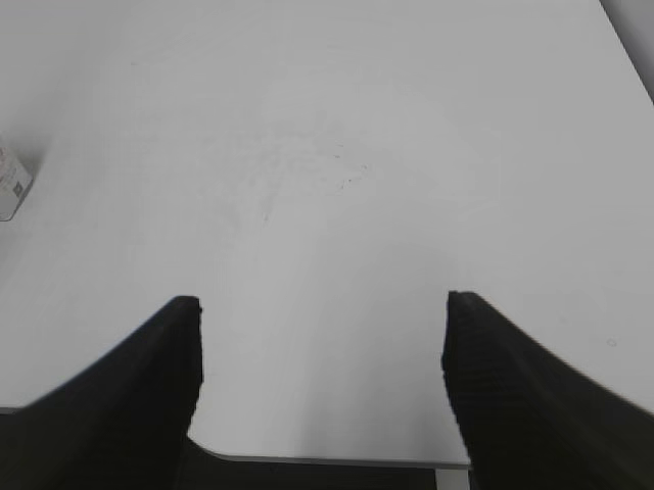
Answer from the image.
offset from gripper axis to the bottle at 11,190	26.1 cm to the left; 7.7 cm down
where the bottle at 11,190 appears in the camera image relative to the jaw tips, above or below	above
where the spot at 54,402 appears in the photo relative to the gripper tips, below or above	below
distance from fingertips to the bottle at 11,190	41.4 cm
